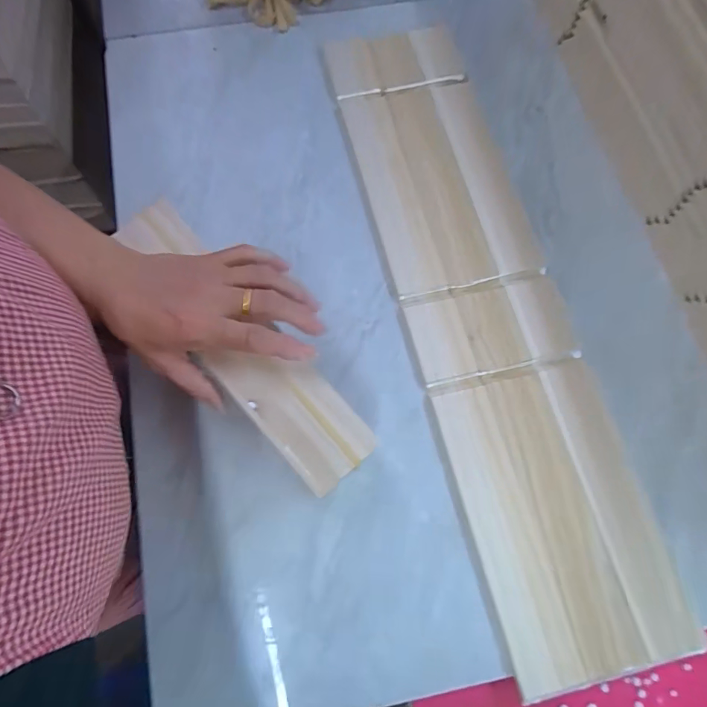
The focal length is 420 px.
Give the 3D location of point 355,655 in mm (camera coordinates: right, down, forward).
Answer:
(1, 259, 349)

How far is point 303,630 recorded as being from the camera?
0.35 metres

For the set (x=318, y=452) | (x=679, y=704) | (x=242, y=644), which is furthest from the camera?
(x=679, y=704)

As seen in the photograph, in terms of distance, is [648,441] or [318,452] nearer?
[318,452]

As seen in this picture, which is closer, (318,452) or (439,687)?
(318,452)

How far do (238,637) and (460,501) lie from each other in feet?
0.76

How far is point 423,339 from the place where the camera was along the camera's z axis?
446mm

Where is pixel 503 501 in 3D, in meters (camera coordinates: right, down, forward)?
(0.138, 0.139, 0.397)

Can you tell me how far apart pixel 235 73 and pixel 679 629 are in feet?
2.52

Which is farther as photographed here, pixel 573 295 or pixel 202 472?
pixel 573 295

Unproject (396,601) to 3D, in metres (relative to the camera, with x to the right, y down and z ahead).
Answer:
(0.036, 0.219, 0.363)

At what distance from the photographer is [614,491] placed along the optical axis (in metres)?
0.41

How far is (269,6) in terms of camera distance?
58.3cm

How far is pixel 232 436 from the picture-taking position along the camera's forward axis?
392 mm

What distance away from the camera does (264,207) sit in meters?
0.50

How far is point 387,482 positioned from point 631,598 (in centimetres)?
23.8

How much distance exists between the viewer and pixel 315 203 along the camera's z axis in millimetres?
497

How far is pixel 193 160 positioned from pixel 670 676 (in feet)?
2.39

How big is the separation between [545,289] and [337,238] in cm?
23.6

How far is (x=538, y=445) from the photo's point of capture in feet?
1.37

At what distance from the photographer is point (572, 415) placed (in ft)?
1.43

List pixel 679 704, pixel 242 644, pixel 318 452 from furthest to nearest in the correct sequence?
pixel 679 704 → pixel 242 644 → pixel 318 452

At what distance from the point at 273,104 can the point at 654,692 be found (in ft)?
2.40
